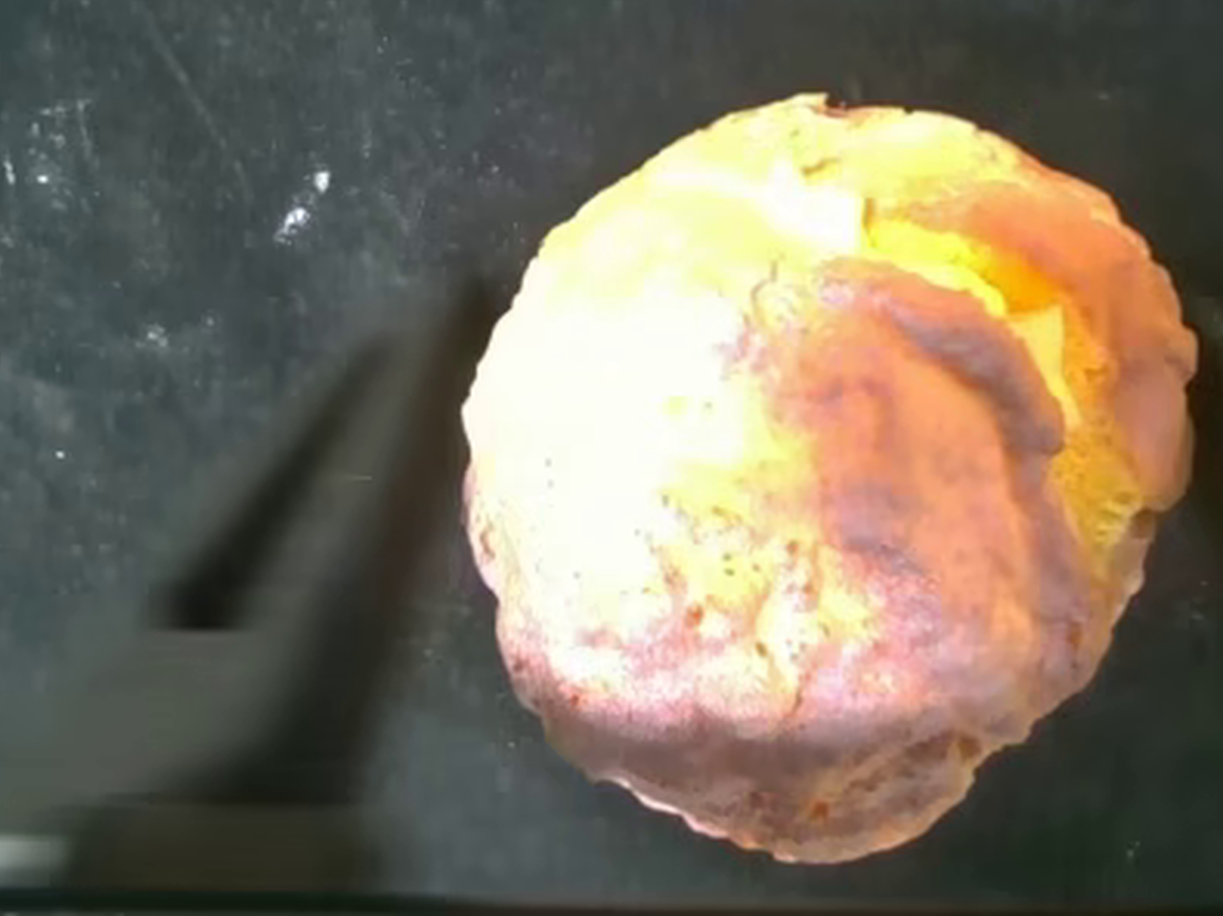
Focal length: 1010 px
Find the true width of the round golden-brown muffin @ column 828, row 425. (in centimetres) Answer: 6.0
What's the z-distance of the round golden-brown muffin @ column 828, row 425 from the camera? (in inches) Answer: 3.0
